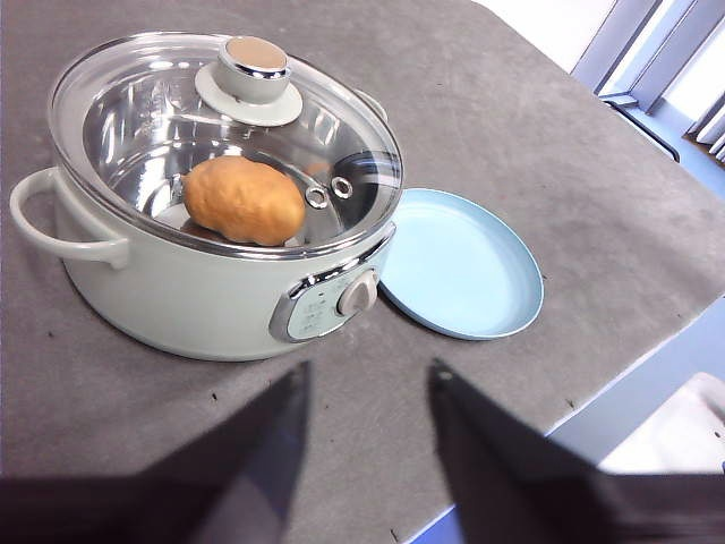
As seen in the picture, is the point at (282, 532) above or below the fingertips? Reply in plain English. The point at (282, 532) appears below the fingertips in the picture.
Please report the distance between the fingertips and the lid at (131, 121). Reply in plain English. The lid at (131, 121) is 33.2cm away.
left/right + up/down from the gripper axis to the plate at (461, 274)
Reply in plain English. Shift 9.5cm to the right and 11.9cm down.
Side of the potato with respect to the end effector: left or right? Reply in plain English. Looks like left.
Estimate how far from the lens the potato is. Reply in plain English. It's about 37.1cm away.
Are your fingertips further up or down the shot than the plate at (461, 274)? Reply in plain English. The fingertips are further down in the shot.
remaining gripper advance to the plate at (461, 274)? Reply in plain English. About 39.0cm, forward only.
